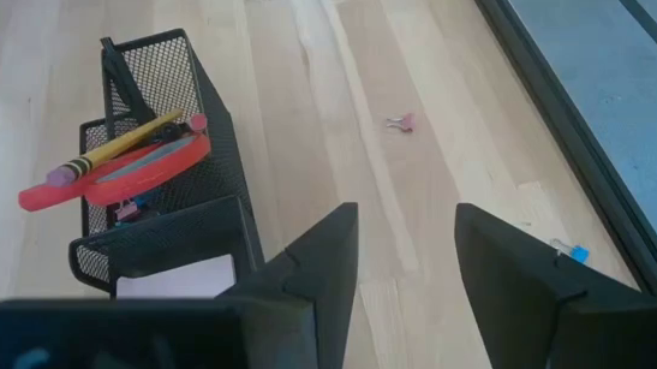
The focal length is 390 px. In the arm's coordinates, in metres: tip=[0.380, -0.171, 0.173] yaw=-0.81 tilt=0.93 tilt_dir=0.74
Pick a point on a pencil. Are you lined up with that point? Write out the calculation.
Pencil: pixel (117, 146)
Where the gripper would land if lowered vertically: (375, 335)
Offset right in the image ≈ -0.127 m
Offset up in the image ≈ 0.061 m
Image right, in the arm's axes = (cos(yaw), sin(yaw)) = (cos(-0.81), sin(-0.81)) = (0.689, -0.724)
Image up, in the arm's axes = (-sin(yaw), cos(yaw)) = (0.724, 0.689)
Move = offset right × image right + offset up × image up = -0.127 × (0.689, -0.724) + 0.061 × (0.724, 0.689) = (-0.043, 0.134) m
Goal = tip + move = (0.380, -0.171) + (-0.043, 0.134) = (0.337, -0.037) m
Distance to move = √((-0.043)² + 0.134²) = 0.141 m
Lined up (within 0.02 m)? 0.141 ≥ 0.02, so no
